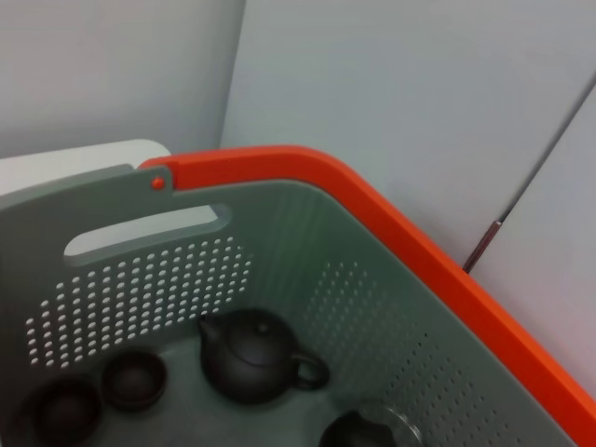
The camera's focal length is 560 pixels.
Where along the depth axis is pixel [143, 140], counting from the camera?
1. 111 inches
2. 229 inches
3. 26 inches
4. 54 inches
3.
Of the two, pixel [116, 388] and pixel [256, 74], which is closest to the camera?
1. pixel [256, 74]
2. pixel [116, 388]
2.
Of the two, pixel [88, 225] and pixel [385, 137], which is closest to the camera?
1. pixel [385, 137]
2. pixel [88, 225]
2.
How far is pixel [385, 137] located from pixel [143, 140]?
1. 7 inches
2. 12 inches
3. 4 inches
2.
